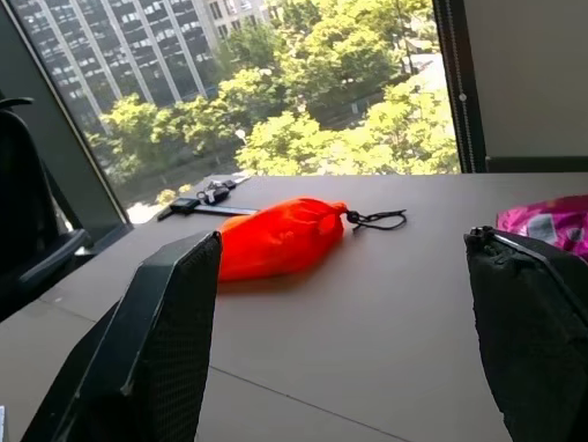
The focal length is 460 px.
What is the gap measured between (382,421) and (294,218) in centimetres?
26.0

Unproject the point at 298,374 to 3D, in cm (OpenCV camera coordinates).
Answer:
(0.4, 13.3, 40.4)

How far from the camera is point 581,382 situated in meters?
0.06

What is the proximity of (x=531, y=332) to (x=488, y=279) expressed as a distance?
0.062ft

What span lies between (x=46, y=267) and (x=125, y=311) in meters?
0.92

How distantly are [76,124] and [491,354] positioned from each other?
4.491 ft

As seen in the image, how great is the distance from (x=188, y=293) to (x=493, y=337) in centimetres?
5.8

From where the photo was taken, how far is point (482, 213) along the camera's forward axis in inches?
20.51

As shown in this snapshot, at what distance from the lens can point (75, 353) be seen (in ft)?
0.21

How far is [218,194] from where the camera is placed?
81.2 centimetres

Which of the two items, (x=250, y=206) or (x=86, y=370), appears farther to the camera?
(x=250, y=206)

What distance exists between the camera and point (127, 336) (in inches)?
2.52

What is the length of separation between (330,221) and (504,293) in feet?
1.56

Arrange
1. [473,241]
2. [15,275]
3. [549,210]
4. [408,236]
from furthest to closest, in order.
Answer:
[15,275]
[408,236]
[549,210]
[473,241]

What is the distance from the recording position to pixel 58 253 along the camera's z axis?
0.90 m

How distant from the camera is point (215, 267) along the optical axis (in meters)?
0.10

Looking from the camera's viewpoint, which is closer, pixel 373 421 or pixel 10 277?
pixel 373 421

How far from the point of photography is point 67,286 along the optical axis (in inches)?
28.15

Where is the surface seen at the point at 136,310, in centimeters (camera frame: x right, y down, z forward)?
(-2.3, 1.3, 6.8)

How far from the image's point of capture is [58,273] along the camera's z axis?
892 mm

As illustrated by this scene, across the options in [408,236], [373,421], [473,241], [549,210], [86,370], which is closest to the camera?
[86,370]

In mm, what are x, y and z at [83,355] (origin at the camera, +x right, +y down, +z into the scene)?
(-28, 18, 63)

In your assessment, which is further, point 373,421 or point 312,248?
point 312,248
